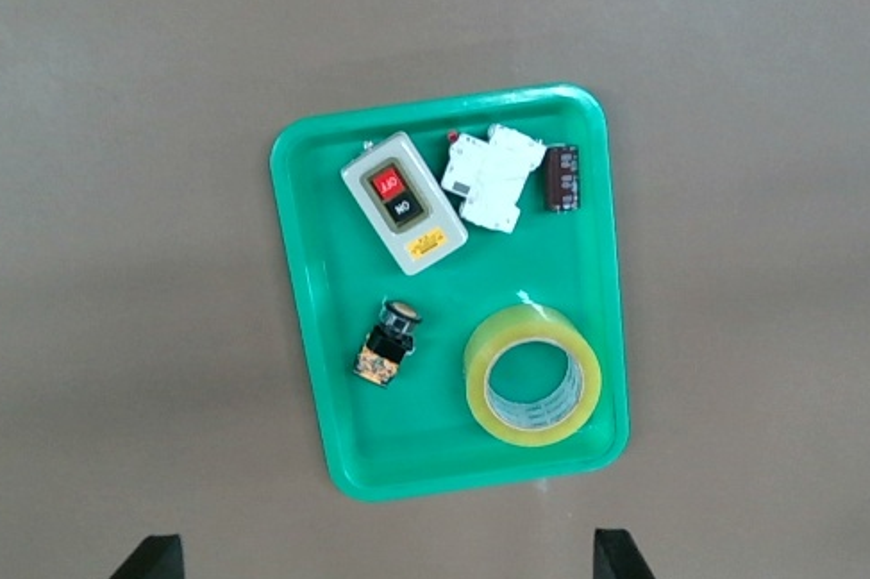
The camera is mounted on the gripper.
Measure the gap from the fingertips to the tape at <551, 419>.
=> 17.1 in
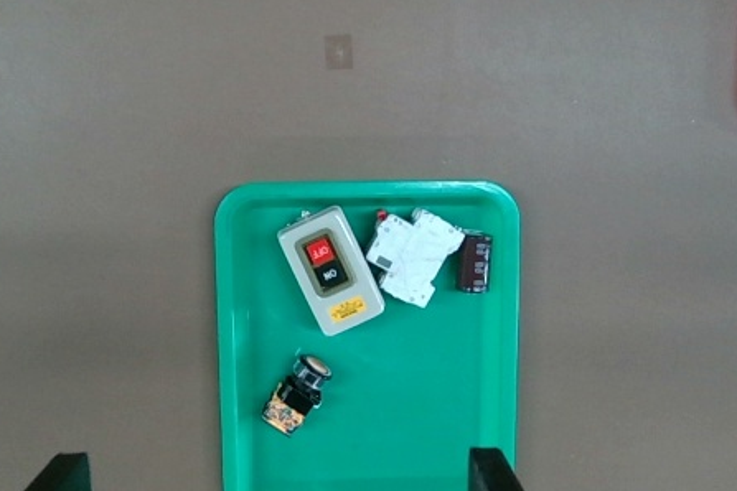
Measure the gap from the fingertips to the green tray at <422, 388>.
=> 17.7 in
